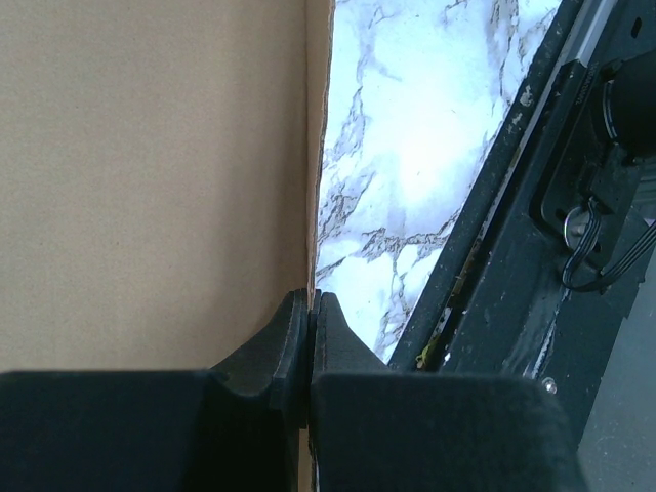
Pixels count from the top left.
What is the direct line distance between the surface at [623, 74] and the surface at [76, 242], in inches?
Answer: 11.8 in
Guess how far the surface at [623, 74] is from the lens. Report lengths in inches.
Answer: 9.3 in
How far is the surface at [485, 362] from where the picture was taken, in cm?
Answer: 22.6 cm
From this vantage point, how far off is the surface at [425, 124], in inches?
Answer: 8.2 in
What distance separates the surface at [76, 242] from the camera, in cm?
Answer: 14.4 cm
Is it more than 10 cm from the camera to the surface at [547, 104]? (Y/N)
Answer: Y
